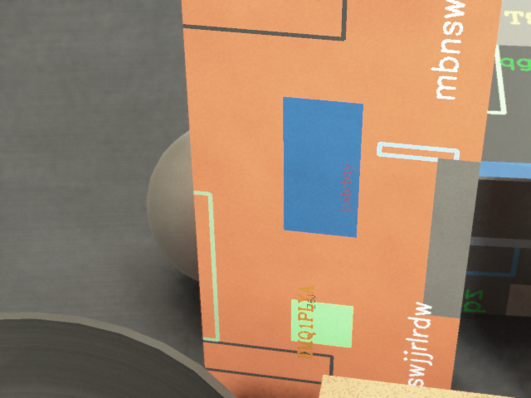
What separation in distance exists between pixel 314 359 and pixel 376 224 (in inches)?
2.57

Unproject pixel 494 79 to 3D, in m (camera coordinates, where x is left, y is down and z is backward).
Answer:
(-0.092, -0.048, -0.465)

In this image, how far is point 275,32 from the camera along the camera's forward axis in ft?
1.035

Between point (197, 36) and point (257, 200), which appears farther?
point (257, 200)

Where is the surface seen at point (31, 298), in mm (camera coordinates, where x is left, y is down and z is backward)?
(94, 40, -468)

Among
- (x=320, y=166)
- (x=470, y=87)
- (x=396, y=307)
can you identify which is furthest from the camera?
(x=396, y=307)

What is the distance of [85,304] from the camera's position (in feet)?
1.525

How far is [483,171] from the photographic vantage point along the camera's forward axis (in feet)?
1.372

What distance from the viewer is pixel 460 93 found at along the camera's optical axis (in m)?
0.317

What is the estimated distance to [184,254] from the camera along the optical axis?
0.439 m

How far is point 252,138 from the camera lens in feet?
1.113

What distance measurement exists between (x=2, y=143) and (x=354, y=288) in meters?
0.245

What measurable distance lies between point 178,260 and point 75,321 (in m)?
0.087

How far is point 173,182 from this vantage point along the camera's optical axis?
0.436m

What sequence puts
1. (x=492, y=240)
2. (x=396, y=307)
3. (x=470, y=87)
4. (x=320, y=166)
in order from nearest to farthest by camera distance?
(x=470, y=87), (x=320, y=166), (x=396, y=307), (x=492, y=240)

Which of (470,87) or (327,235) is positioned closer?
(470,87)

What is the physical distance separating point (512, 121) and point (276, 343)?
13.0cm

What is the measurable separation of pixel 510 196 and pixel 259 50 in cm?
14.0

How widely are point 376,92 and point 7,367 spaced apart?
150 millimetres

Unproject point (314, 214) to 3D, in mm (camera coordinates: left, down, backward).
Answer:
(-15, 5, -353)

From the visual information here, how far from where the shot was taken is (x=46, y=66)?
60.4cm

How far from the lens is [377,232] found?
0.353 m
